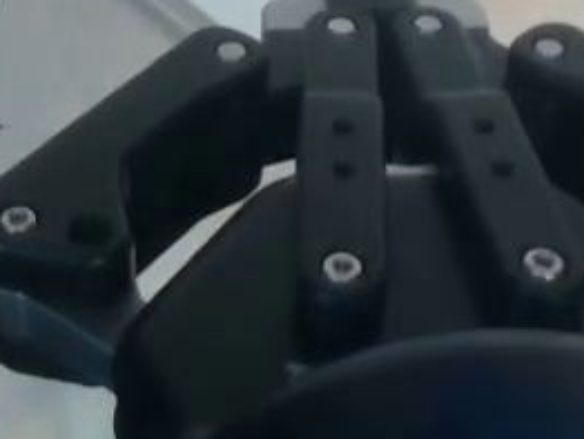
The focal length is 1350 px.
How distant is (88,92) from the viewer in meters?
0.58

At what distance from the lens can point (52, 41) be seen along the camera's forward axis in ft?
1.85

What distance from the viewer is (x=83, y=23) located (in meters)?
0.56

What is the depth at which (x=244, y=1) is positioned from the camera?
54.5 cm
